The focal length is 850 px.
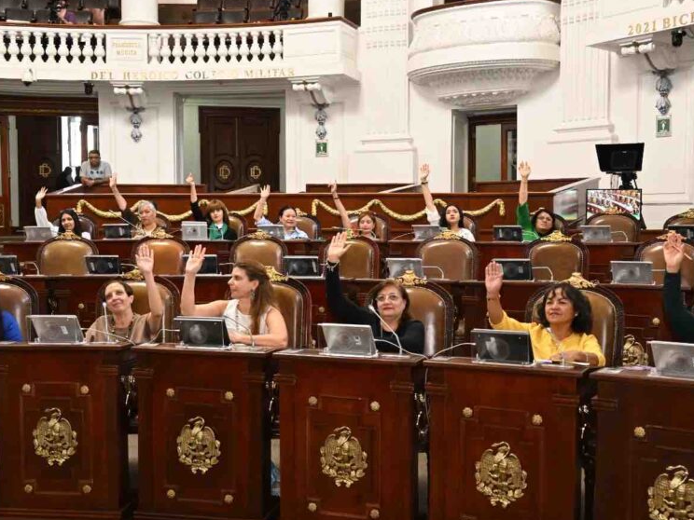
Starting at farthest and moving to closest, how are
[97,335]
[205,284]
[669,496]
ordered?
[205,284], [97,335], [669,496]

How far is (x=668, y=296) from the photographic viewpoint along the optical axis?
11.1 feet

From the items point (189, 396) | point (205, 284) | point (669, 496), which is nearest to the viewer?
point (669, 496)

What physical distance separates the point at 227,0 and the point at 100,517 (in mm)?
11727

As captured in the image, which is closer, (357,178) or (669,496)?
(669,496)

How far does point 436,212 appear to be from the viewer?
8.44 meters

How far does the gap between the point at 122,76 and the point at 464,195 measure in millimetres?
5869

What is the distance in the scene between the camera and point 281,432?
121 inches

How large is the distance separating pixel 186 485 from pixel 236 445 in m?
0.26

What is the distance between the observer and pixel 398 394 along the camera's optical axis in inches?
114

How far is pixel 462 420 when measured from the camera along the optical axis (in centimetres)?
283

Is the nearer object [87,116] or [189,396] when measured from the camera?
[189,396]

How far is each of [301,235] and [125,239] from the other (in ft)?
4.94

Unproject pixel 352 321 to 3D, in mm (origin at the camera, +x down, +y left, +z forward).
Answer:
(284, -24, 3938)

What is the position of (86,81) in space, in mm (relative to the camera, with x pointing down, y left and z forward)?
(-2625, 3833, 12490)

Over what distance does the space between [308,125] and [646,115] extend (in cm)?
521

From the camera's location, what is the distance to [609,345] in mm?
3681

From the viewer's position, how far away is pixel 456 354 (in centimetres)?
429

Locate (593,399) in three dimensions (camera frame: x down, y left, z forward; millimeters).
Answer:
(442, -783, 2682)

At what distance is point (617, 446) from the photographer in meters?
2.63

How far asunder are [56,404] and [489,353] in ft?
5.40

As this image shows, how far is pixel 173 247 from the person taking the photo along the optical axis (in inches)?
237

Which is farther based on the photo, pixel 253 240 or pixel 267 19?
pixel 267 19
